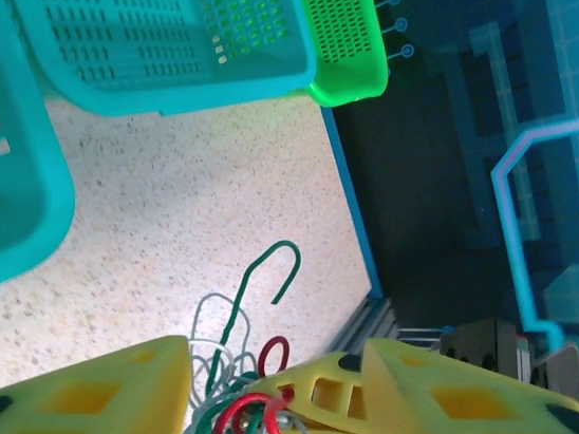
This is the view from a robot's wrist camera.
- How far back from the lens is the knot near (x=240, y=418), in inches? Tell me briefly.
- Relative to the camera, the knot near (x=240, y=418) sits at a depth of 5.7 in.
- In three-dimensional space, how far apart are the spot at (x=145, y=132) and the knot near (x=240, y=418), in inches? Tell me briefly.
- The spot at (x=145, y=132) and the knot near (x=240, y=418) are 10.7 in apart.
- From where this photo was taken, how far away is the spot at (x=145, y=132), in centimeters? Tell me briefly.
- The camera sees the spot at (x=145, y=132) at a depth of 34.8 cm.
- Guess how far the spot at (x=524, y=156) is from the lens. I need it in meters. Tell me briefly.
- The spot at (x=524, y=156) lies at roughly 0.555 m from the camera.
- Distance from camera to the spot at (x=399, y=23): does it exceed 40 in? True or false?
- false
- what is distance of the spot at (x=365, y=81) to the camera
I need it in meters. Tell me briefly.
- The spot at (x=365, y=81) lies at roughly 0.549 m from the camera.
